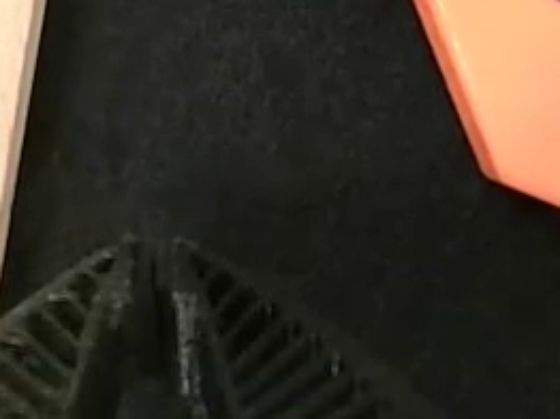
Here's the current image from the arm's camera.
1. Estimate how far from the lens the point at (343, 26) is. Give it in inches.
Looks like 5.5 inches.
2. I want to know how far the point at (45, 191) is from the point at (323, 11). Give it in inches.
I get 1.9 inches.
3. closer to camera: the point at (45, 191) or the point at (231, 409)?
The point at (231, 409) is closer.
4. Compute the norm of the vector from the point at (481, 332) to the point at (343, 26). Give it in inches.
Looks like 1.9 inches.
